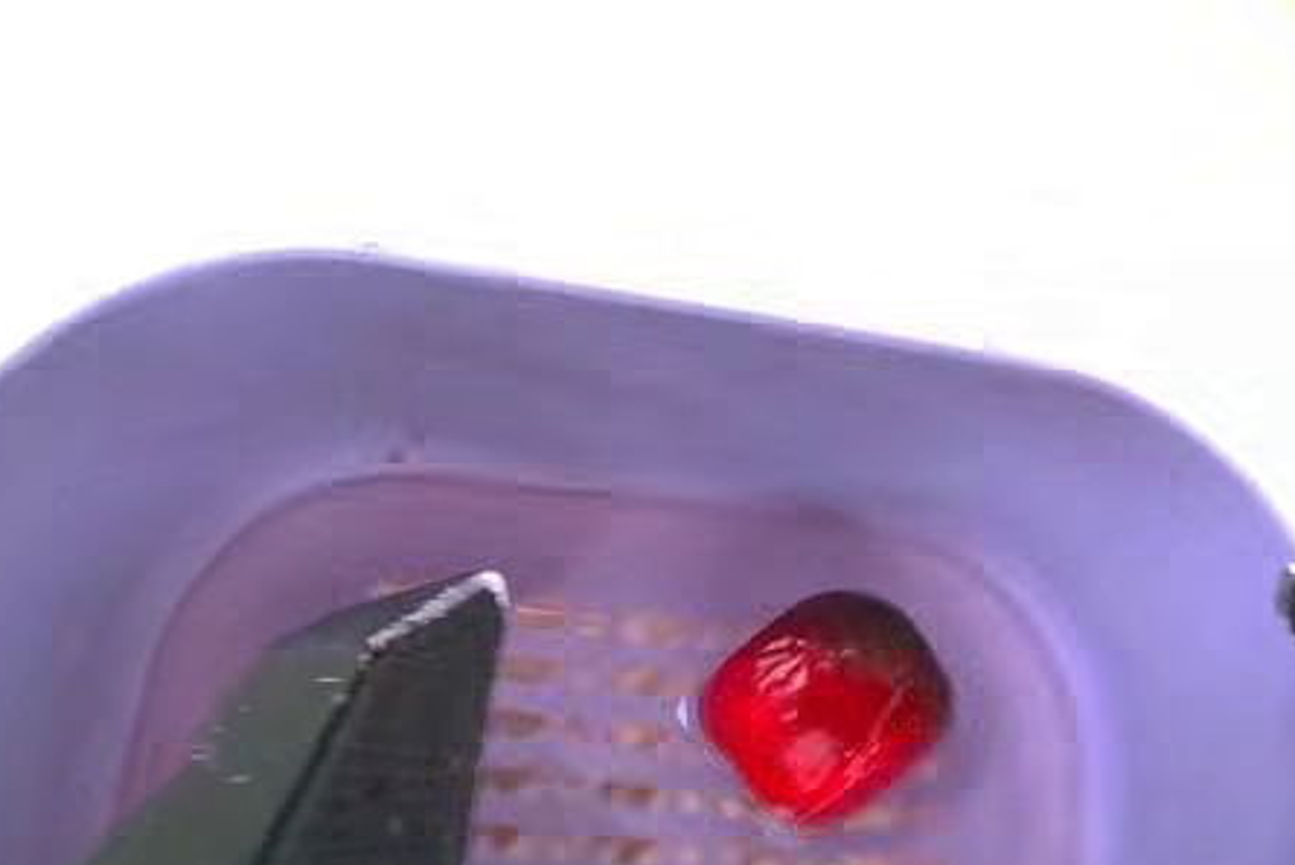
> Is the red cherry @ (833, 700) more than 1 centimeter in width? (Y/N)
Y
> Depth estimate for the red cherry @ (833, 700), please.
The camera is separated from the red cherry @ (833, 700) by 155 millimeters.
